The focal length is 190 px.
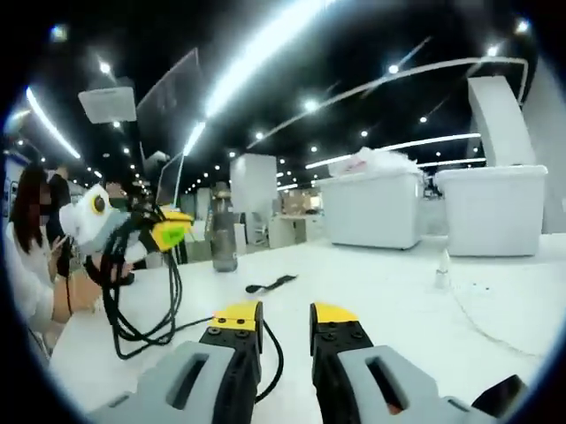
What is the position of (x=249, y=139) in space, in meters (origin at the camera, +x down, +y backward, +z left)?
(-1.920, -4.514, 1.073)

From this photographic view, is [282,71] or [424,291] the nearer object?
[424,291]

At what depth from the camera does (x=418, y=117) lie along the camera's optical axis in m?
2.989

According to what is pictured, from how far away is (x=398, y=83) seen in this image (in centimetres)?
219.6

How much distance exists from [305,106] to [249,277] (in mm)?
3501

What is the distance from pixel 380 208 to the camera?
1.920 feet

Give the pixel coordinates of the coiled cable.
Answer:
(141, 296)

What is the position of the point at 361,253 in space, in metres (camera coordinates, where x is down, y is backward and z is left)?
(0.135, -0.577, -0.231)

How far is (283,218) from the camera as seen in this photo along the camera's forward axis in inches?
156.89

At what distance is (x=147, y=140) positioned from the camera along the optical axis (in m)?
0.760

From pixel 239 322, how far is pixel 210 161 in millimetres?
5970

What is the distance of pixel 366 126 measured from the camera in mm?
3787

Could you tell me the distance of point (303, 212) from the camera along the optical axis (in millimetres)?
4403

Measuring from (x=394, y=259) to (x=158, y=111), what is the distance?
115.8cm

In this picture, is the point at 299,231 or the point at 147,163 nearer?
the point at 147,163

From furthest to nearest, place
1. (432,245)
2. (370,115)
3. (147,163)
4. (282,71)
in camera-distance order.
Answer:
(370,115)
(282,71)
(147,163)
(432,245)

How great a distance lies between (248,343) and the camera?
0.202 feet

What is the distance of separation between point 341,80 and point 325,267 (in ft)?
10.022
